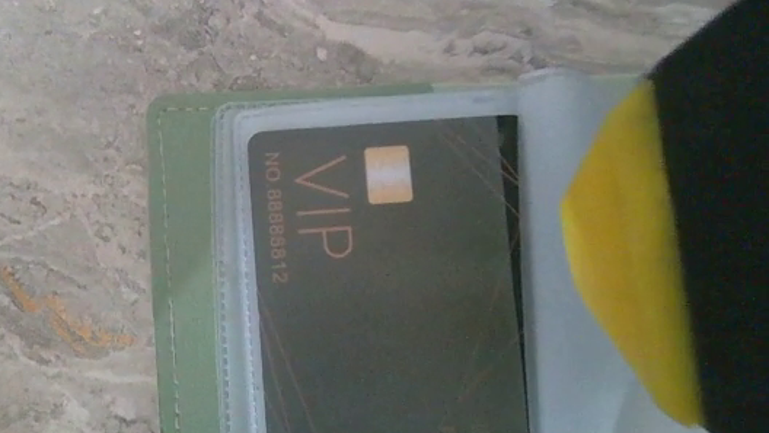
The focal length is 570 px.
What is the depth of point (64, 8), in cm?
12.7
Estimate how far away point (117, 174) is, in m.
0.122
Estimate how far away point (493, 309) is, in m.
0.108
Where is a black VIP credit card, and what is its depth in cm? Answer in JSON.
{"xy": [385, 236], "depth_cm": 10.9}
